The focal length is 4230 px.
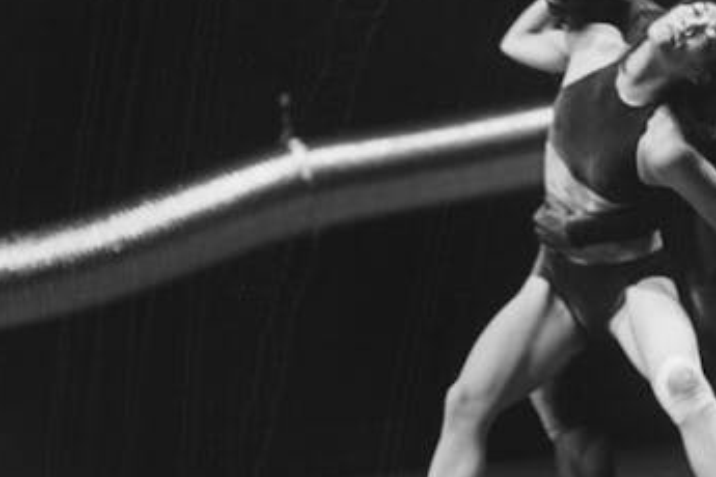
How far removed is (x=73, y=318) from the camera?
37.7ft

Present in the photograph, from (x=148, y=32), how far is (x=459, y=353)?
3.94ft

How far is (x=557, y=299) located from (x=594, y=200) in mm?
274

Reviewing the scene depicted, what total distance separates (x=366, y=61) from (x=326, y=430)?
1008 millimetres

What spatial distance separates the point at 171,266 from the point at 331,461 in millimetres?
686

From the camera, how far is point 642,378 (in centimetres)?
1108

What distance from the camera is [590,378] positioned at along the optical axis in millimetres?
10903

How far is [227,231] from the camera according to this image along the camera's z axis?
11417mm

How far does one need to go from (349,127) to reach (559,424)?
1.08 metres

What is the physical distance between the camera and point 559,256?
10708 mm

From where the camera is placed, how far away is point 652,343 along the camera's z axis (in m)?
10.4

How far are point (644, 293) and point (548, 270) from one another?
286 mm

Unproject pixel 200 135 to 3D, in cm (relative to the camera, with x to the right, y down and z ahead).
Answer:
(-42, -28, 1138)

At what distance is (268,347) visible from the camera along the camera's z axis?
1143cm

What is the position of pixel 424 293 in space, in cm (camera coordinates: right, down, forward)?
(18, 15, 1142)

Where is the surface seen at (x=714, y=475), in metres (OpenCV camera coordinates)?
(0.88, 0.59, 10.39)

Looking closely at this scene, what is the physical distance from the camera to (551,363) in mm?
10686

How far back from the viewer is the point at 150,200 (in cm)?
1138
